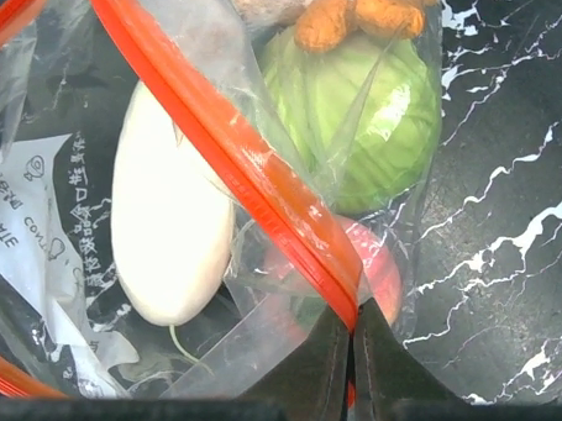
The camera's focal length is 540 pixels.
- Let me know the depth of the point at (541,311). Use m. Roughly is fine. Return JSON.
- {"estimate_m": 0.28}
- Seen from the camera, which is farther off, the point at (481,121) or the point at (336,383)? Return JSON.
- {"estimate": "point at (481,121)"}
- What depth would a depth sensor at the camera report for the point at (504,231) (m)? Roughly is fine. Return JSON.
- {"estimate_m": 0.29}
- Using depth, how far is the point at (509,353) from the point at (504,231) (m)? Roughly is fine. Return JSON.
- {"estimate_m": 0.07}
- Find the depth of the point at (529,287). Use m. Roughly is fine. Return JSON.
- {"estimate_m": 0.29}
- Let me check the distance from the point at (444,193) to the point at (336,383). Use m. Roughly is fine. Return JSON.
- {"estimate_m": 0.23}
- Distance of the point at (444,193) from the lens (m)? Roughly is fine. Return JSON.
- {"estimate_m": 0.30}
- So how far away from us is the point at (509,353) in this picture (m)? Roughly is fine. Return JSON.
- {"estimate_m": 0.28}
